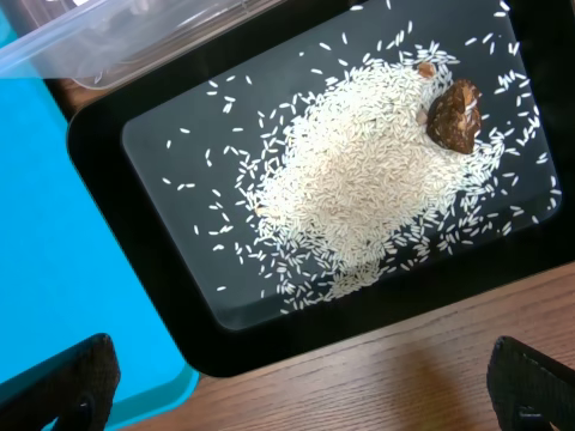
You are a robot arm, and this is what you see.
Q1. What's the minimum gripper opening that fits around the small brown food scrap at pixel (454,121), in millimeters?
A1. Roughly 29 millimeters.

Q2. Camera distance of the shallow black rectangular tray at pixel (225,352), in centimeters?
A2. Roughly 27.0 centimeters.

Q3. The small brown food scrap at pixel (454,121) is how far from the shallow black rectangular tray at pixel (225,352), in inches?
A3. Roughly 8.2 inches.

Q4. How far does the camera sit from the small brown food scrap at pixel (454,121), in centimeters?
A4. Roughly 20.2 centimeters.

